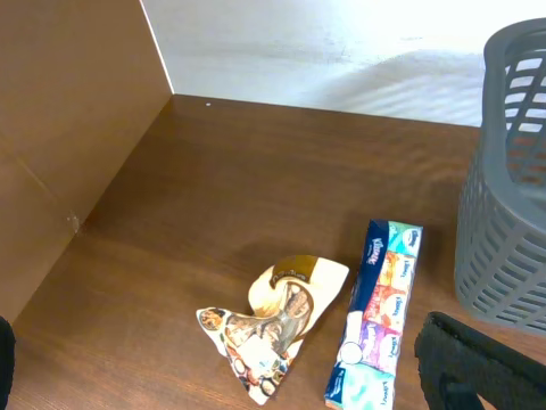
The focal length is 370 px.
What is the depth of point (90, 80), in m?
0.677
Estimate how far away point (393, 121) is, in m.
0.738
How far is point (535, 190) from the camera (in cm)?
55.4
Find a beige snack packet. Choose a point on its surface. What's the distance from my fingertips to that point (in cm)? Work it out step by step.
Where the fingertips would meet: pixel (229, 336), depth ≈ 9.5 cm
Beige snack packet: pixel (294, 290), depth ≈ 52.1 cm
Ahead = object depth - fingertip depth = 52.1 - 9.5 = 42.6 cm
Right of the fingertips ≈ 8.7 cm
Down from the fingertips ≈ 8.6 cm
Distance = √(ahead² + right² + down²) = √(42.6² + 8.7² + 8.6²) = 44.3 cm
